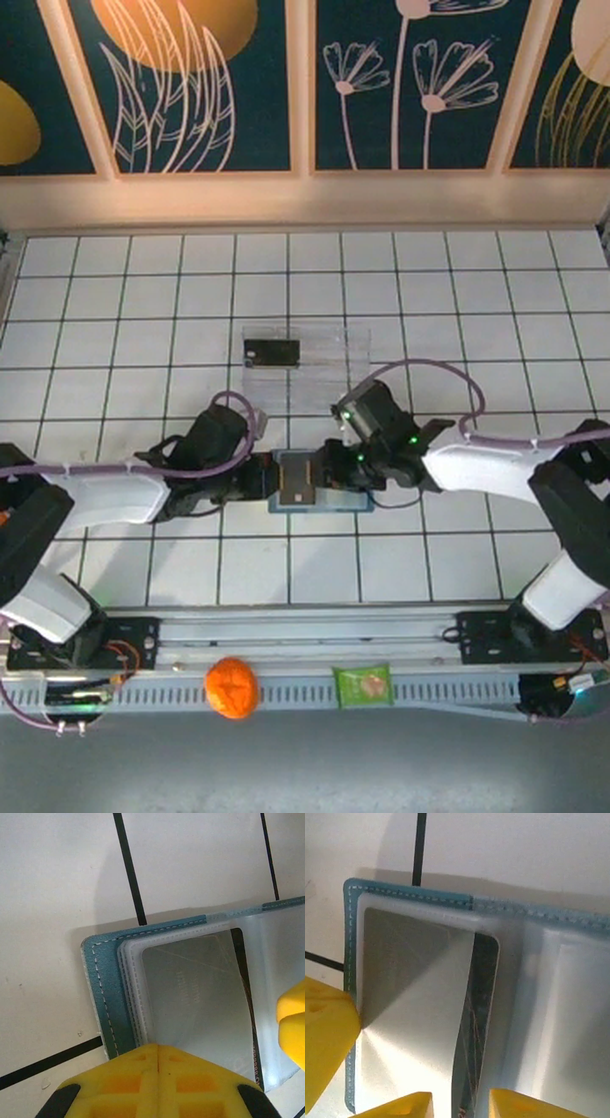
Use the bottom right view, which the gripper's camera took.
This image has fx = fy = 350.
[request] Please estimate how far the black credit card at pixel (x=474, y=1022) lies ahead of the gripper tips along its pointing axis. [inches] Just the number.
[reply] 0.7
